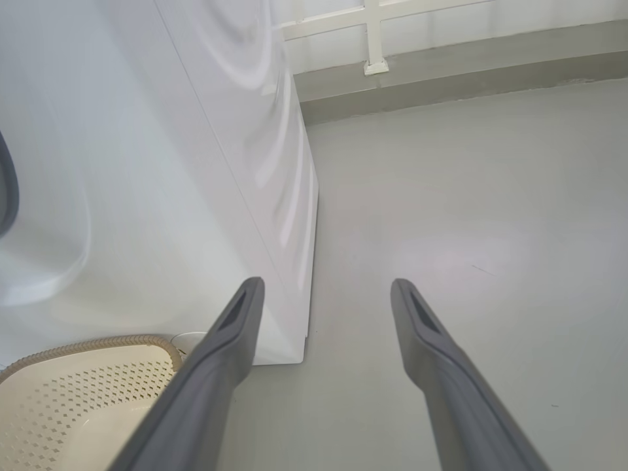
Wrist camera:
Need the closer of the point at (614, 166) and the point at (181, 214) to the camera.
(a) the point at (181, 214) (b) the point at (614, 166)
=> a
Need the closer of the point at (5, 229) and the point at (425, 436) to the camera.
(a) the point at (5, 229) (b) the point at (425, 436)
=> a
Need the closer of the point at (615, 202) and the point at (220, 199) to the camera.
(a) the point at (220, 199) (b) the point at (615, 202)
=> a
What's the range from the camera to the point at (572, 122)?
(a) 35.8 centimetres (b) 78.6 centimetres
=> b
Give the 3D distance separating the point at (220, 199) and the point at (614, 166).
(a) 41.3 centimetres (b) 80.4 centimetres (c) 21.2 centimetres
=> b
